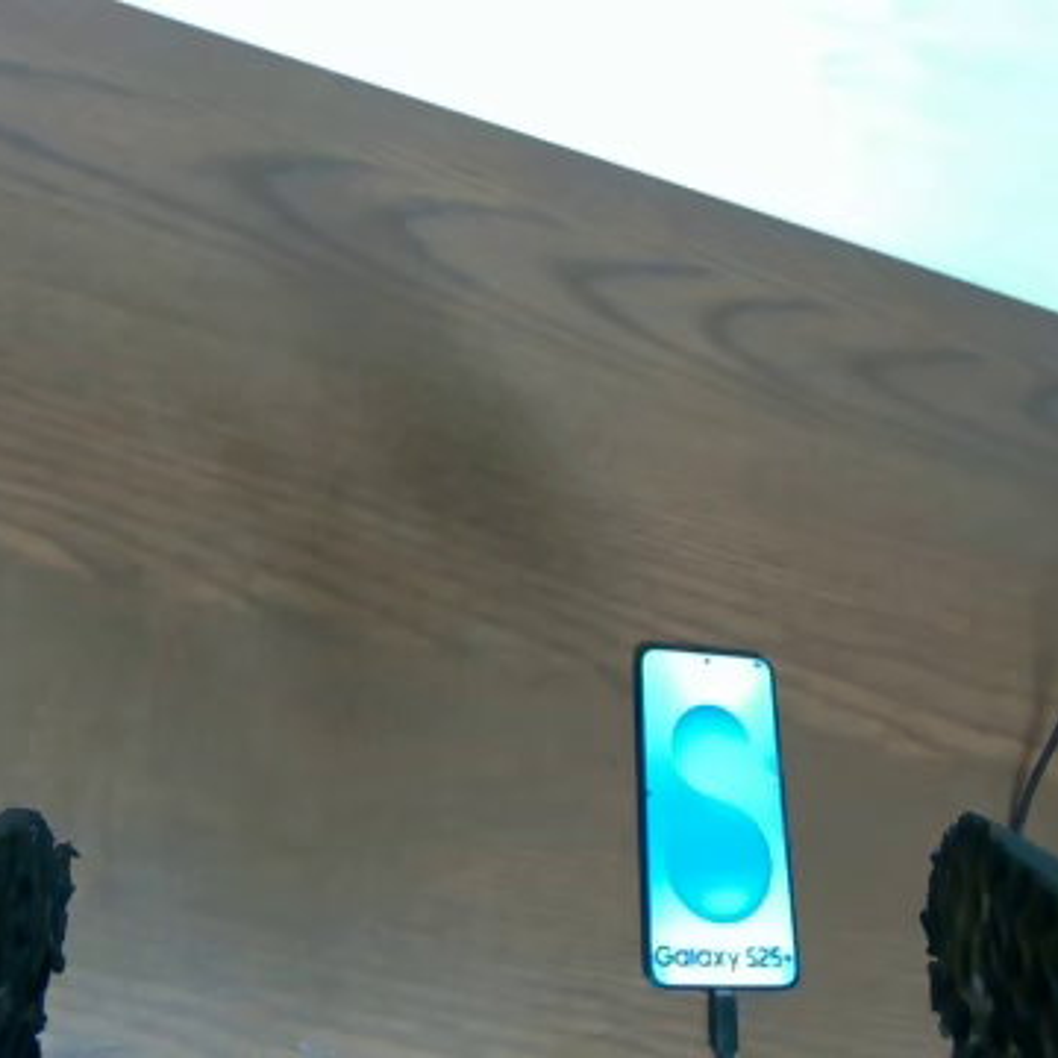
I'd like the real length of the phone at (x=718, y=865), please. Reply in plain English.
The true length of the phone at (x=718, y=865), not its pixel size, is 16.0 centimeters.

